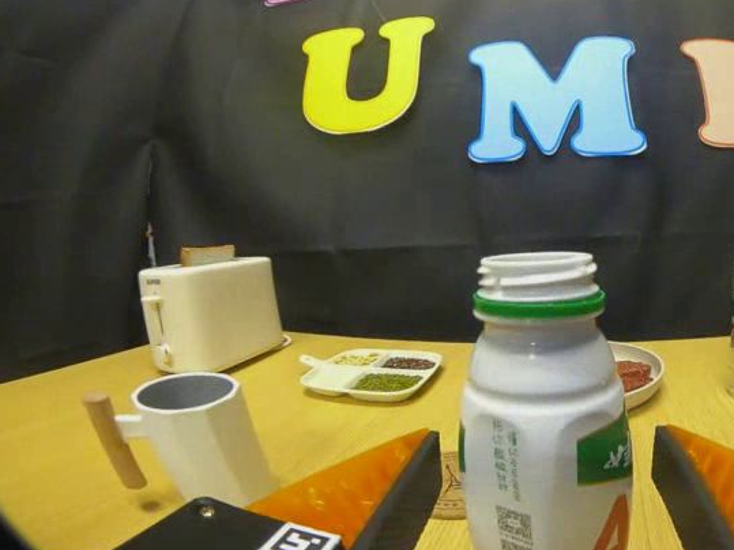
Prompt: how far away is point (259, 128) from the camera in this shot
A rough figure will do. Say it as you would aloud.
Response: one hundred centimetres

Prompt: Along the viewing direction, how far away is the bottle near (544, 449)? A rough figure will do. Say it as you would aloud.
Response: eleven centimetres

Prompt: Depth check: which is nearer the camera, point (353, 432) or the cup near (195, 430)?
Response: the cup near (195, 430)

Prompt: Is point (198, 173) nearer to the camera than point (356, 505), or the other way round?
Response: point (356, 505)

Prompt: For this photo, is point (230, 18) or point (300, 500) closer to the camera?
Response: point (300, 500)

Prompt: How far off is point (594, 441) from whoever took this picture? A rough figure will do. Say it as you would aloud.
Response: eleven centimetres

